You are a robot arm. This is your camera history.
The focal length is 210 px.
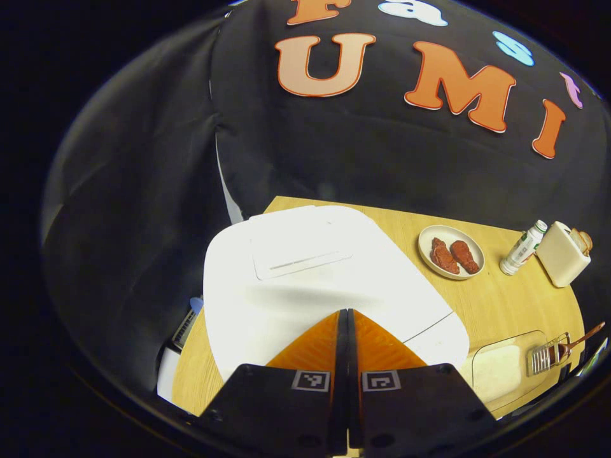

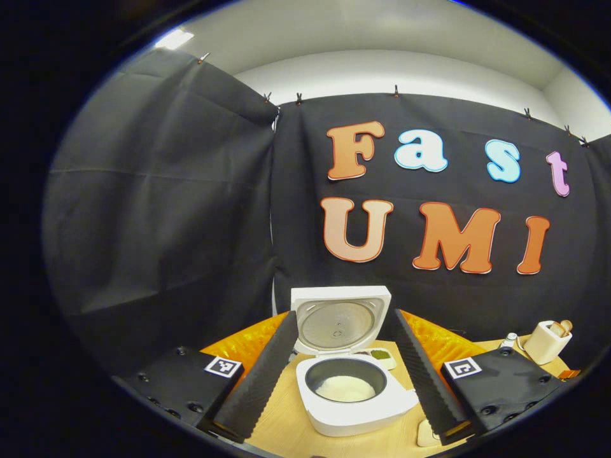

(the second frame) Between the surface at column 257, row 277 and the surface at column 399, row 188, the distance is 30 inches.
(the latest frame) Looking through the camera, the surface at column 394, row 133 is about 29 inches away.
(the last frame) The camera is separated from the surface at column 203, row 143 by 25 inches.
